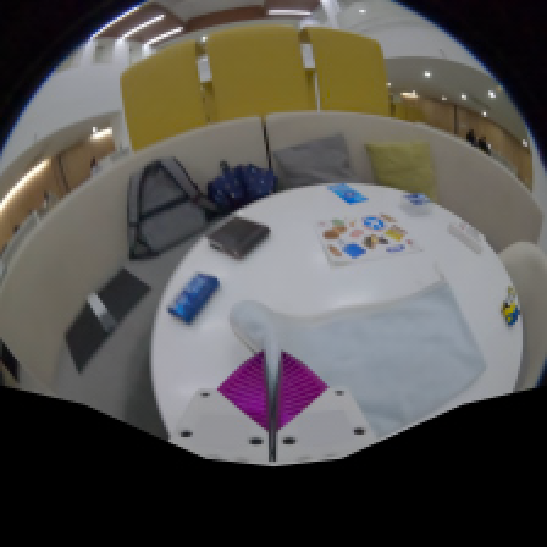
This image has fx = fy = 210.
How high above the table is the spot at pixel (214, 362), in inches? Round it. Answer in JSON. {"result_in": 0}
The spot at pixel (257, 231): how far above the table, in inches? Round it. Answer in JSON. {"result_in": 1}
